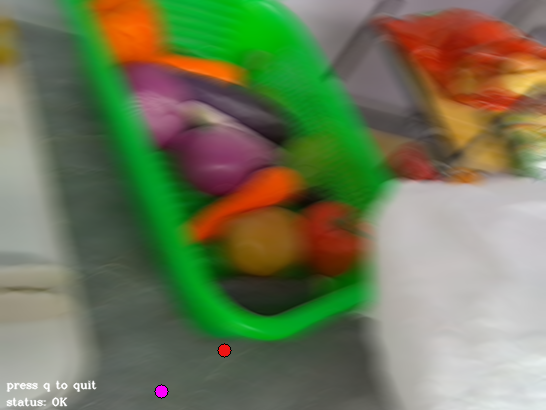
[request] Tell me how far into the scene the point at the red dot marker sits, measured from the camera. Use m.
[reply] That's 0.382 meters.
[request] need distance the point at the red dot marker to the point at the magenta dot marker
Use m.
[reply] They're about 0.061 meters apart.
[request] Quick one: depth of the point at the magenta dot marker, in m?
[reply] Depth: 0.342 meters.
